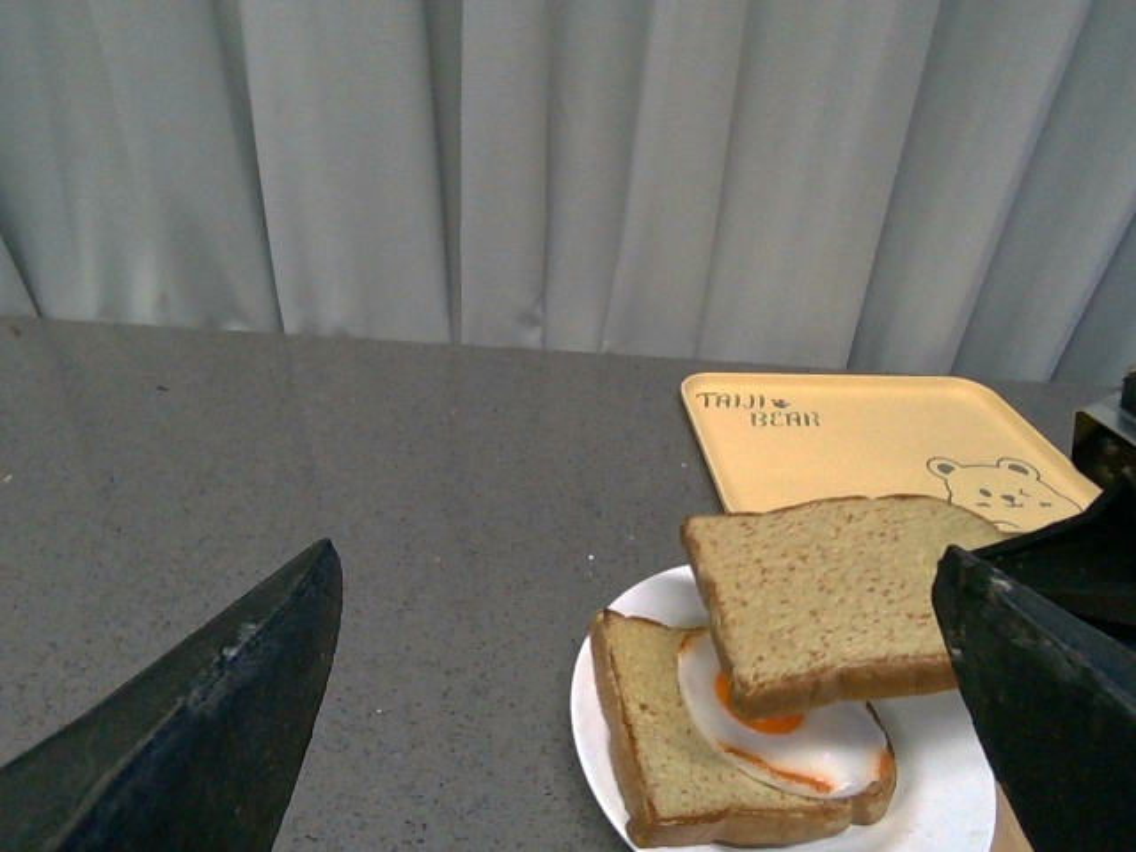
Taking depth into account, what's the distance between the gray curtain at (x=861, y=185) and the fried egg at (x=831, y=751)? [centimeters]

49.9 centimetres

